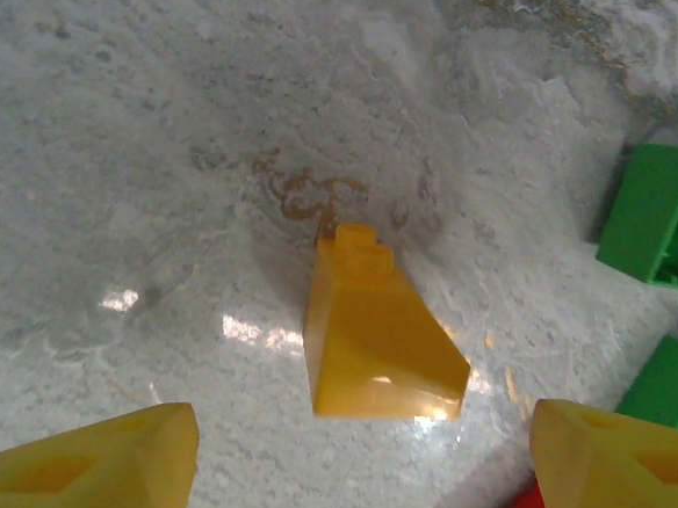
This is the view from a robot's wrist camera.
Question: Relative to the camera, is point column 16, row 436 nearer than the yellow brick seen at column 379, row 348? True or false?
Answer: false

Question: Tell me the distance between the worktop seen at column 152, row 152 and the yellow brick seen at column 379, row 348. Answer in inches.
Answer: 2.5

Question: Say whether point column 102, row 15 is located less than 3 inches from the camera that shot this. True or false?
Answer: false

Question: how far away is point column 16, row 436 from point column 102, row 15
Answer in inches.
Answer: 4.1

